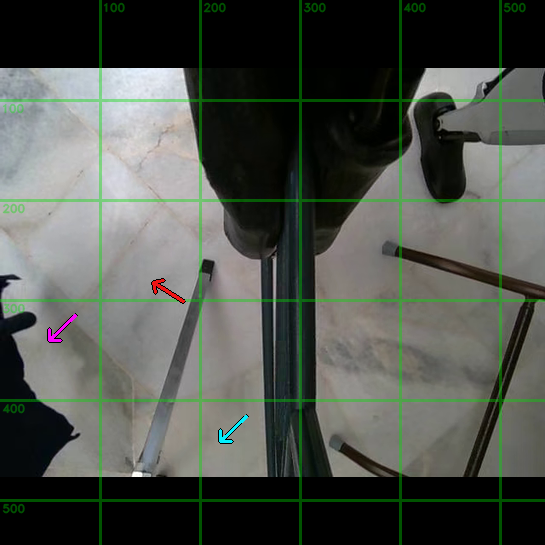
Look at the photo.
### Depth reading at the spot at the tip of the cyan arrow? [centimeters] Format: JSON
{"result_cm": 68.0}

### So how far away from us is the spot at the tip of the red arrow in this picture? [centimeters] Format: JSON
{"result_cm": 63.5}

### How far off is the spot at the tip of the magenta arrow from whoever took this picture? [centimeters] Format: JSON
{"result_cm": 64.6}

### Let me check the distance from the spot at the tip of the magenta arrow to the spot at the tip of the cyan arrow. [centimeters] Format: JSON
{"result_cm": 38.3}

